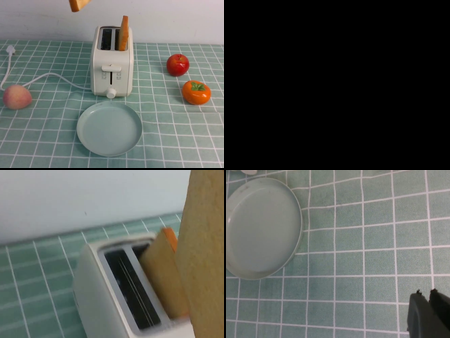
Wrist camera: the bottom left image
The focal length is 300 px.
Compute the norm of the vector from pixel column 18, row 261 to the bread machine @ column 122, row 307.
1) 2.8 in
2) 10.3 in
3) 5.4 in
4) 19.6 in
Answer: 2
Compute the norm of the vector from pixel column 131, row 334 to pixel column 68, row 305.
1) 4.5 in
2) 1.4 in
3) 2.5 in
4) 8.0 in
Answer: 4
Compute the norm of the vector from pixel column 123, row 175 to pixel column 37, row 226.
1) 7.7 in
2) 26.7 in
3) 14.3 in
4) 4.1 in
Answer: 1
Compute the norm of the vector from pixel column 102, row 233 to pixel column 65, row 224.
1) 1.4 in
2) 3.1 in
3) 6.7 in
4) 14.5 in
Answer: 2
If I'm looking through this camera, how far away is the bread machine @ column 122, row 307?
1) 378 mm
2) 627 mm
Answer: 1
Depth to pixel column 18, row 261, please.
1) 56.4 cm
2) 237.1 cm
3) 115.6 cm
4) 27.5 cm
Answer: 1
